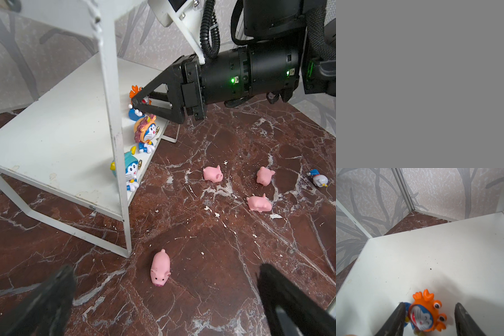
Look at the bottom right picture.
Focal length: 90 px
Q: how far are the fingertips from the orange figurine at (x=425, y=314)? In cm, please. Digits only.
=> 1.1
